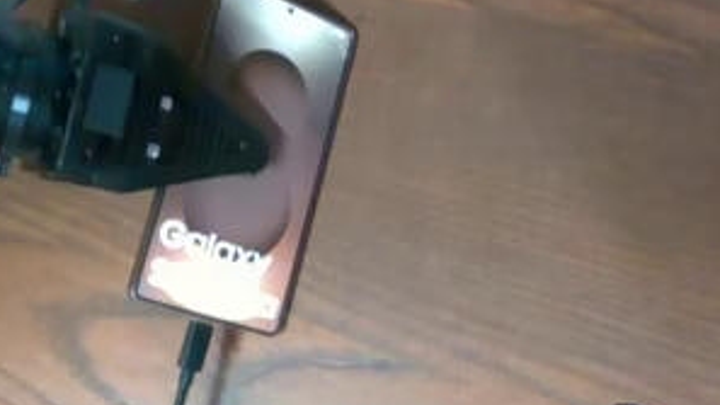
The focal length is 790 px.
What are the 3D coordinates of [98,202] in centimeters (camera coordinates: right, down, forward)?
(-14.1, 0.0, 41.0)

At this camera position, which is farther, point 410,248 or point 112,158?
point 410,248

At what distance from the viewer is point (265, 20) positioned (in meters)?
0.40

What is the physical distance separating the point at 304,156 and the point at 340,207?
0.102 ft

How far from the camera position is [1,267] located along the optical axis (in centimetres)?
40.8

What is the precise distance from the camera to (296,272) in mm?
385

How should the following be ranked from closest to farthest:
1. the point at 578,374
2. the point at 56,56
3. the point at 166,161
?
the point at 56,56, the point at 166,161, the point at 578,374

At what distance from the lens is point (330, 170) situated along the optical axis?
0.40 metres

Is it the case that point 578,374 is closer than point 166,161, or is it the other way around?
point 166,161

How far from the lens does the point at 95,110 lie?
0.952 feet

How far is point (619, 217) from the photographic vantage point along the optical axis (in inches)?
14.82

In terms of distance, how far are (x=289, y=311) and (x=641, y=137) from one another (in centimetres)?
18.3

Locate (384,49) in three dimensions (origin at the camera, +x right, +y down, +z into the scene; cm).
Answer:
(1.1, -7.9, 41.1)

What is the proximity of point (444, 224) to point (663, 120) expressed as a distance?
0.11 m

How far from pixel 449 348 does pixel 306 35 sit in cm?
17.0

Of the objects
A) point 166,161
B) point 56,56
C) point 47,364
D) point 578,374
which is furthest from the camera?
point 47,364

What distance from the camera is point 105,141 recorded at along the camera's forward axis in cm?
30.3

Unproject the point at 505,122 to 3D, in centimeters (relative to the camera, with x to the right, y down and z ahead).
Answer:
(6.9, -3.9, 39.4)

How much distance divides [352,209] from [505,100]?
91 mm

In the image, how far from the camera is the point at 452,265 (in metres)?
0.38

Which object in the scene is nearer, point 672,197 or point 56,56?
point 56,56

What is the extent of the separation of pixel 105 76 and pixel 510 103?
19.9 centimetres

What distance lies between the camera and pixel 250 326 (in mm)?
376
